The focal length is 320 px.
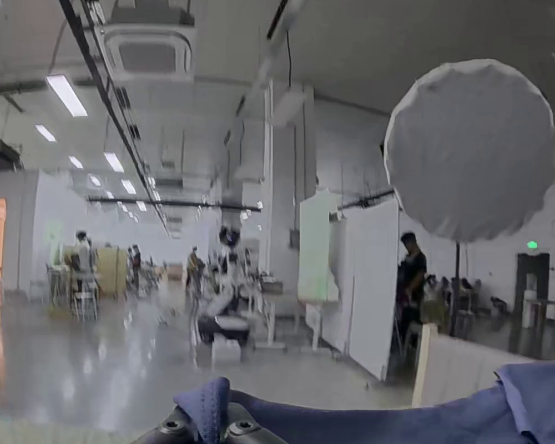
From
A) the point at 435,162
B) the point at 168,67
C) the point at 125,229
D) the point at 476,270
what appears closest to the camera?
the point at 435,162

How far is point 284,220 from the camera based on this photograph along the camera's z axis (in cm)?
646.6

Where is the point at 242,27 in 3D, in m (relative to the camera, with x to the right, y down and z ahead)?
(-0.445, -3.527, 5.086)

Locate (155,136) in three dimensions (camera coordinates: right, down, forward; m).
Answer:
(-3.169, -2.400, 7.949)

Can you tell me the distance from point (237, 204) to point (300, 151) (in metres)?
2.09

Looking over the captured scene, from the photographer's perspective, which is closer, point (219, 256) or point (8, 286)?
point (219, 256)

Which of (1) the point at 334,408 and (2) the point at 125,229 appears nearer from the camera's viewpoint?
(1) the point at 334,408

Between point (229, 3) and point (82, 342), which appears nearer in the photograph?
point (82, 342)

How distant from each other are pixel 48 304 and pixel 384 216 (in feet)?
20.69

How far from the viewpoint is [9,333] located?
9.831ft

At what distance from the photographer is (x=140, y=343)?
3692 mm

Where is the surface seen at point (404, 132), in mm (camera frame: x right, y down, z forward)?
(525, -368, 1227)

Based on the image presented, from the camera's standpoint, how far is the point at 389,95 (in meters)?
6.96

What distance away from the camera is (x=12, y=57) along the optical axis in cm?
424.1

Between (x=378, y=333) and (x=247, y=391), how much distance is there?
1457 mm

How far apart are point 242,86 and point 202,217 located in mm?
3262

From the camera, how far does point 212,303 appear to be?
13.678 feet

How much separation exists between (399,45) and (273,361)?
5729mm

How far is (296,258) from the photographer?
249.65 inches

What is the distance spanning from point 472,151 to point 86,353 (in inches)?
154.48

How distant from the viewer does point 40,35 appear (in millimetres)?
4028

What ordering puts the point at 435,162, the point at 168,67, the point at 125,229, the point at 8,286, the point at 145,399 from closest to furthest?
the point at 435,162 → the point at 145,399 → the point at 168,67 → the point at 8,286 → the point at 125,229

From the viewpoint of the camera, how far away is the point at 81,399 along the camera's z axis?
6.035 feet
